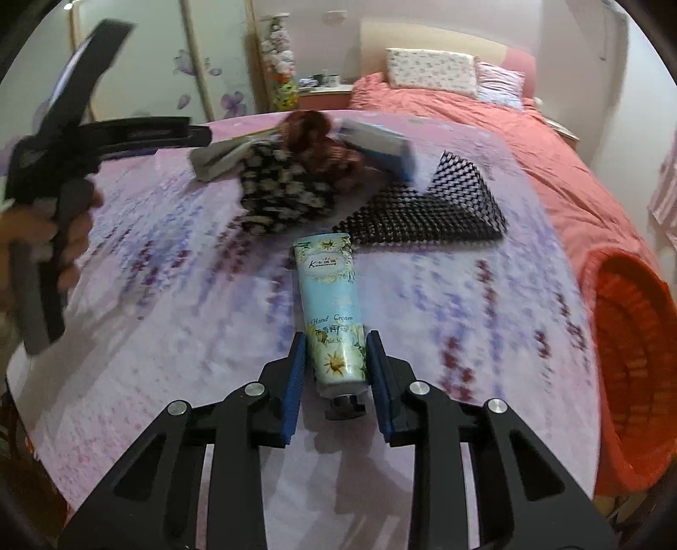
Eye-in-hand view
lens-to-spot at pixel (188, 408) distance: 62 mm
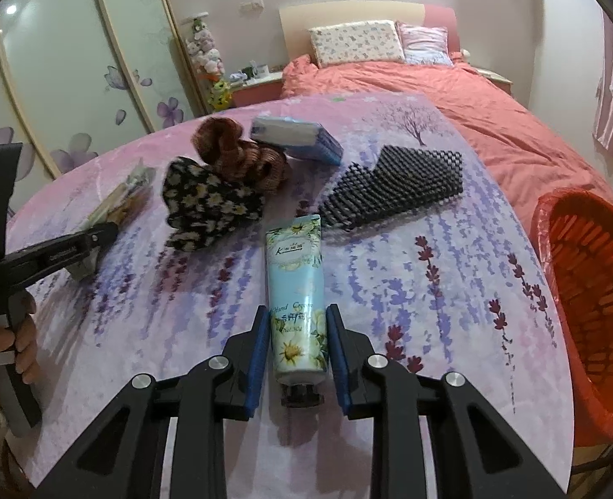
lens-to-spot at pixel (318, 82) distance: 1227 mm
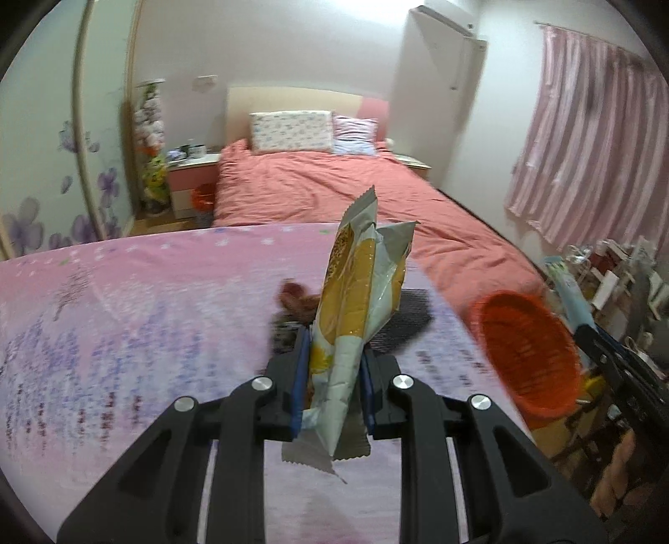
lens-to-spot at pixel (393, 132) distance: 2333 mm
